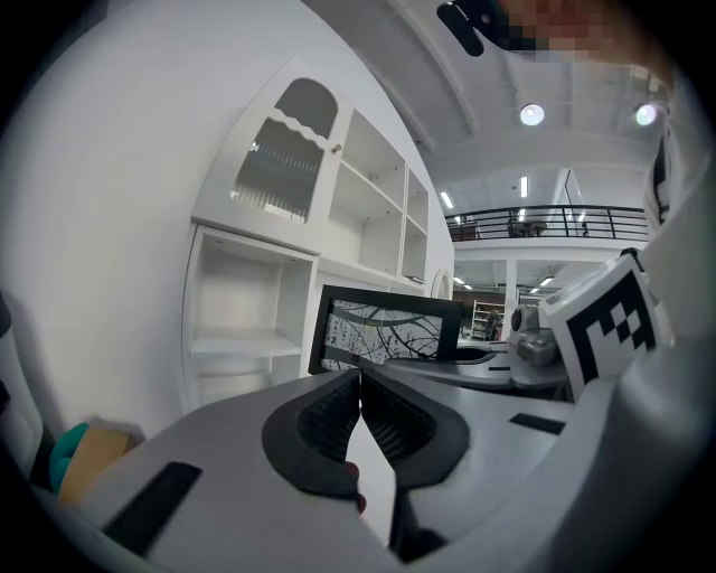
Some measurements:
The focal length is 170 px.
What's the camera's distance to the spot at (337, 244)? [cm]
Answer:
78.3 cm
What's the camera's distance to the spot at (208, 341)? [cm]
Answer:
30.1 cm
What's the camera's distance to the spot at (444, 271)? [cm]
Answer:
180.5 cm
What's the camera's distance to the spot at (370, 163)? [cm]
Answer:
79.9 cm
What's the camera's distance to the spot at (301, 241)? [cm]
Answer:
38.1 cm
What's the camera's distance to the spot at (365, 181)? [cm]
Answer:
54.9 cm
